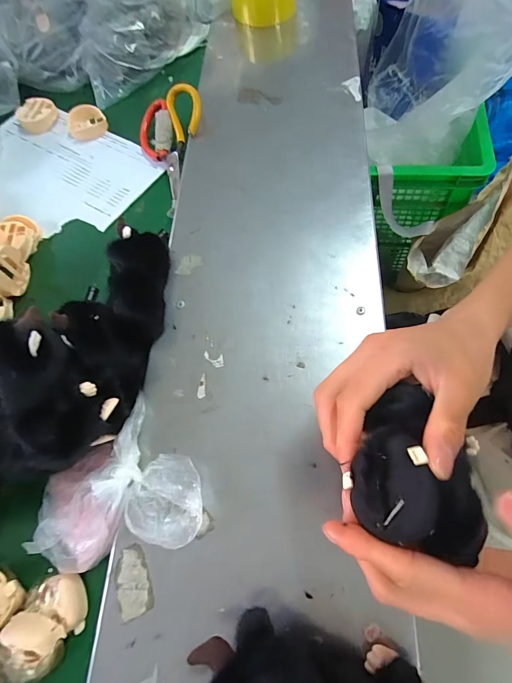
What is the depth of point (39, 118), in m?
0.538
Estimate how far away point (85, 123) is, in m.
0.528
